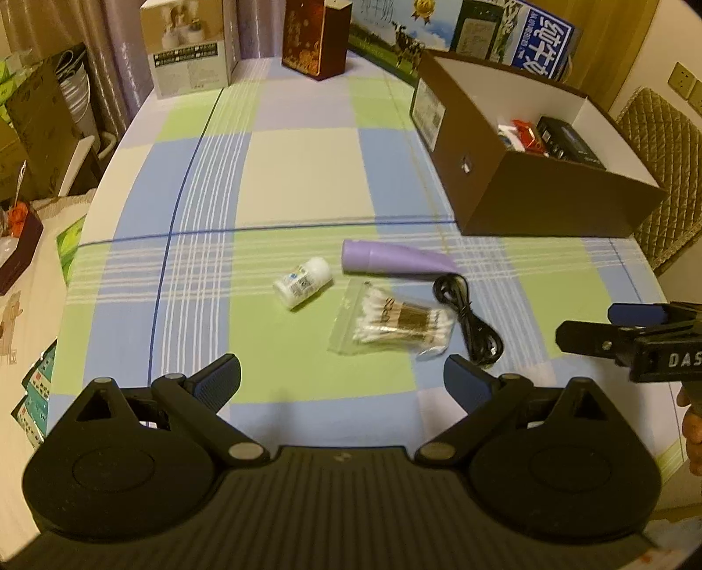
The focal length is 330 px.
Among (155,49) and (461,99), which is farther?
(155,49)

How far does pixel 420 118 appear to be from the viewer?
410mm

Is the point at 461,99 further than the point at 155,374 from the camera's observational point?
Yes

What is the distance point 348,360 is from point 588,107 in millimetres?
598

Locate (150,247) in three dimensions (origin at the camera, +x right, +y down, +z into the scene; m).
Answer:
(-0.201, -0.033, 0.299)

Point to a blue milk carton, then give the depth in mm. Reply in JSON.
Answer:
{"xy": [542, 39], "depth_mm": 402}

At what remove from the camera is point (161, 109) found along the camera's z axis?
43.0 centimetres

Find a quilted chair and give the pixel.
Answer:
[662,175]

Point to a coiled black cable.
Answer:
[467,323]

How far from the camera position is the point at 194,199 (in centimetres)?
33.6

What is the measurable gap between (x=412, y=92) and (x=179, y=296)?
49.9 centimetres

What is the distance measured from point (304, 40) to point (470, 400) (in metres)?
0.567

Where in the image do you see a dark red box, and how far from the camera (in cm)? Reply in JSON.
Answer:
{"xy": [316, 37], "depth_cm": 42.4}

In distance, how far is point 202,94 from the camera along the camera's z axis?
1.492ft

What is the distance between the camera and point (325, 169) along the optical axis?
375 mm

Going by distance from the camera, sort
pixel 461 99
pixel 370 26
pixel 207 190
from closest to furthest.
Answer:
pixel 461 99, pixel 207 190, pixel 370 26

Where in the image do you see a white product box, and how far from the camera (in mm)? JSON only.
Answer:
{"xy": [191, 48], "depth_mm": 382}

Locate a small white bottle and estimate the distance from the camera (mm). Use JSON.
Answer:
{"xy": [302, 281], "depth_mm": 268}

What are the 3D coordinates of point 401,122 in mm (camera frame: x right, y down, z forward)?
(88, -234, 446)

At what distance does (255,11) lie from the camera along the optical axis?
968mm

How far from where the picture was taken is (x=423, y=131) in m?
0.410

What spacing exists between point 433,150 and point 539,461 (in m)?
0.402

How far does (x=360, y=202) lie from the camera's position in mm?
352
